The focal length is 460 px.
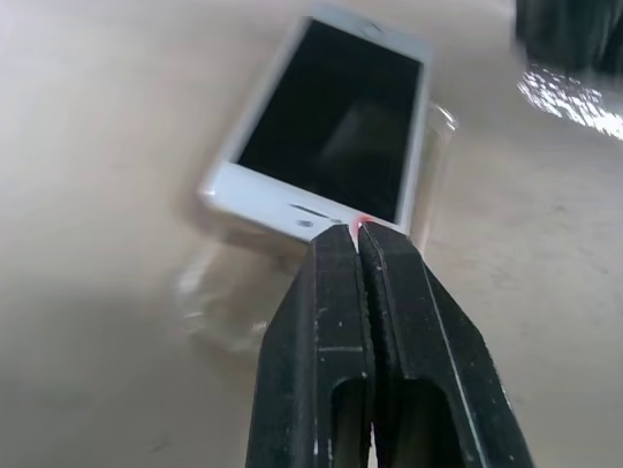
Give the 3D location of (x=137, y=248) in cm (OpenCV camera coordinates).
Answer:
(-4.6, 0.4, 12.0)

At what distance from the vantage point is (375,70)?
175 mm

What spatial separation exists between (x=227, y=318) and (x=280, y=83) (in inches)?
3.44

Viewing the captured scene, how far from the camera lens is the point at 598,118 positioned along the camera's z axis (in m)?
0.216

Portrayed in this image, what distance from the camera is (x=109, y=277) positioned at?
0.374ft

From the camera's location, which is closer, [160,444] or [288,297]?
[288,297]

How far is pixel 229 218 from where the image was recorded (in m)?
0.129

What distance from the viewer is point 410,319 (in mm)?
64

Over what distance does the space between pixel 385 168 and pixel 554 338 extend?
73 mm

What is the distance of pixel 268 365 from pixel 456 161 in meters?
0.133

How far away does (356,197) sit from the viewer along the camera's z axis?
0.137 metres

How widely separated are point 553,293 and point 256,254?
3.81 inches

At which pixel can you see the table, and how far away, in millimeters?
(83,323), 106 millimeters

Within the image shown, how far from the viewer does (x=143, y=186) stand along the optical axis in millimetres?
131

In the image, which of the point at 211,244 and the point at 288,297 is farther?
the point at 211,244

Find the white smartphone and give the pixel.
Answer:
(331, 122)

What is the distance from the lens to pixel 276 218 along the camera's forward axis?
0.420 ft

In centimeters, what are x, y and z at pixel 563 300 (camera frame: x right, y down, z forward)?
(8.1, 2.1, 14.6)

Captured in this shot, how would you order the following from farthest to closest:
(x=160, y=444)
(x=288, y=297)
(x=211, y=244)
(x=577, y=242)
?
(x=577, y=242), (x=211, y=244), (x=160, y=444), (x=288, y=297)
